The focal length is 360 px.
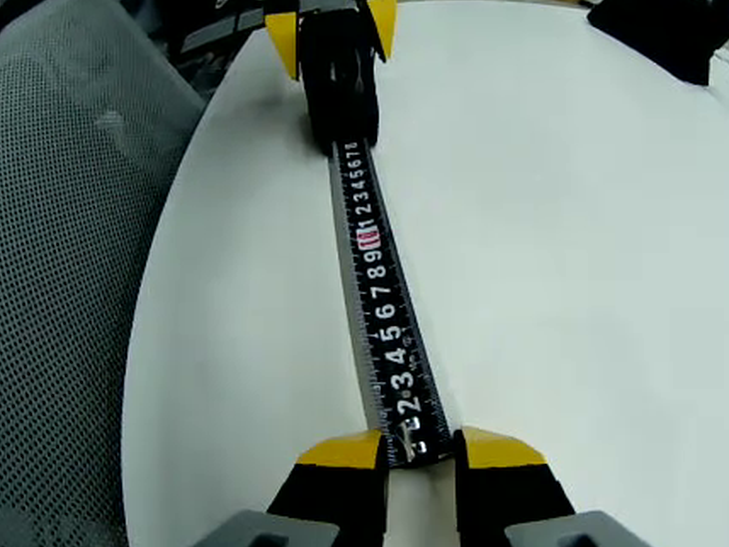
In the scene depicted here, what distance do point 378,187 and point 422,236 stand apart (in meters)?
0.037

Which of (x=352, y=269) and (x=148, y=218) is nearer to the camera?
(x=352, y=269)

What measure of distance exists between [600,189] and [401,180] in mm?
126

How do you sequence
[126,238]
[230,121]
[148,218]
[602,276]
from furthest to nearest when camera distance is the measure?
[230,121]
[148,218]
[126,238]
[602,276]

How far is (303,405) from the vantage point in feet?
0.457

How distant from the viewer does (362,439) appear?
3.90 inches

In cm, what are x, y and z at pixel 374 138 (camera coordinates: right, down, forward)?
(0.5, -8.5, 21.8)

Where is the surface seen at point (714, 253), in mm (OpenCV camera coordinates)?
(216, -11, 146)

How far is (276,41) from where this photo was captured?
196mm

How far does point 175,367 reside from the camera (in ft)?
0.511

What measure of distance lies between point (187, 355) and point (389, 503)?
11.3 cm

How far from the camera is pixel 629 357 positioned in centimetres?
12.7

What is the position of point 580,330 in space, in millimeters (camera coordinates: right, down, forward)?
(95, 26, 139)

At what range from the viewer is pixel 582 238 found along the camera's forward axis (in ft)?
0.547

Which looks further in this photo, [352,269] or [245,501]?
[352,269]

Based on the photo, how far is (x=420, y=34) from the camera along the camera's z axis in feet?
1.184

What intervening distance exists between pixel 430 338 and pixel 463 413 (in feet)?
0.114

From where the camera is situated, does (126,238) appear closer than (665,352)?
No

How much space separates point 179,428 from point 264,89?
0.304m

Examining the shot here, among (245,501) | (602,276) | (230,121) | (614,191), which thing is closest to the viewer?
(245,501)

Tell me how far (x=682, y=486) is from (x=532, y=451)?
95mm

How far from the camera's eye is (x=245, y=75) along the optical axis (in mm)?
347

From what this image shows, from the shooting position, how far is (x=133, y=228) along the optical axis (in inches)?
8.85
